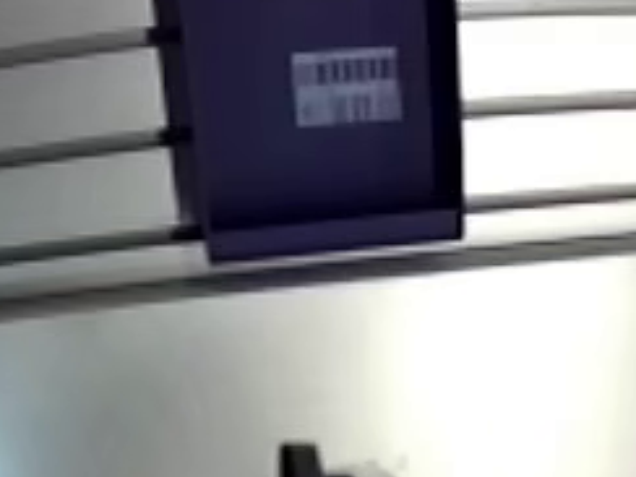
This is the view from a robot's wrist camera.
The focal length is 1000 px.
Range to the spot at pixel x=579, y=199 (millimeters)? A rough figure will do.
522

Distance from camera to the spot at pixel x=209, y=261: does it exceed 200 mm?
Yes

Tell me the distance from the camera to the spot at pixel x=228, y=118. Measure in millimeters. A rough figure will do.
474

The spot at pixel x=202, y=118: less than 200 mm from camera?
No

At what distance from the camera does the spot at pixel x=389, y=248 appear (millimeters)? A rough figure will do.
513

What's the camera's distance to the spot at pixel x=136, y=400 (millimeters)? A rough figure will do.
510

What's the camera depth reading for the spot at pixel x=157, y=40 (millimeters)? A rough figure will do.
471

